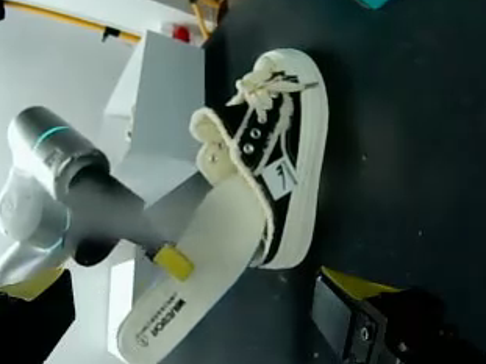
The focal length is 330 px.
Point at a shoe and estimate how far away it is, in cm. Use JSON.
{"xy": [264, 139], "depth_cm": 32.3}
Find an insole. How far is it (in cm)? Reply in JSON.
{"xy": [222, 235], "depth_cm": 34.0}
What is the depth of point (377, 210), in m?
0.260
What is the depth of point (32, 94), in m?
1.768
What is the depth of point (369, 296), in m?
0.074
